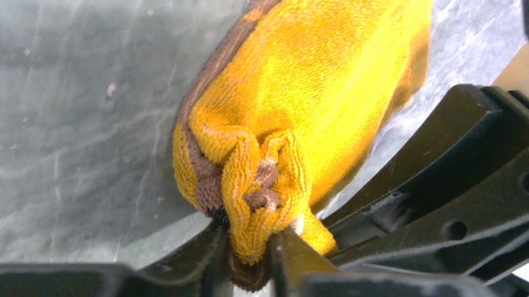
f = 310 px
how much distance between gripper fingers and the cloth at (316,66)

0.072m

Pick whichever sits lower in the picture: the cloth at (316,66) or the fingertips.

the fingertips

